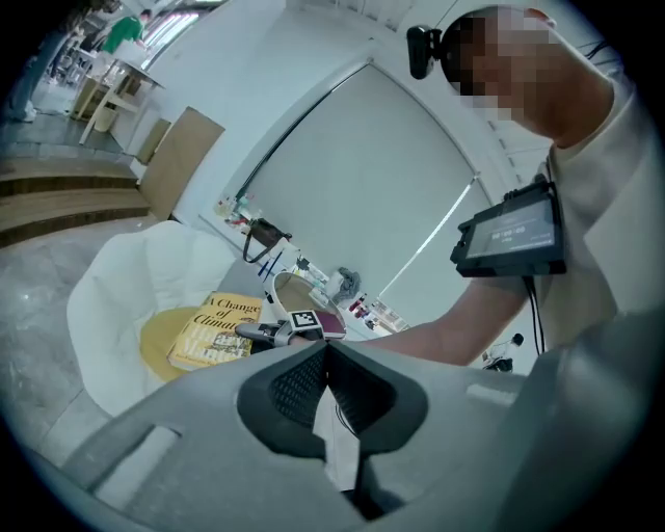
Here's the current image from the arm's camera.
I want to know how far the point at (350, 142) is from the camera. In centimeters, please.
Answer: It's about 126.0 cm away.
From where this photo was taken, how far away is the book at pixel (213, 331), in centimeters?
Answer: About 29.8 cm from the camera.
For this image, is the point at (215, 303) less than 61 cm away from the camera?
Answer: Yes
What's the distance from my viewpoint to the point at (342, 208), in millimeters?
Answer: Around 1413 mm.
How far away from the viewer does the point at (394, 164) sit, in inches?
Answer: It's roughly 52.0 in from the lens.
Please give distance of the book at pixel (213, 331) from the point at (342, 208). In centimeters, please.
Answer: roughly 135.8 cm
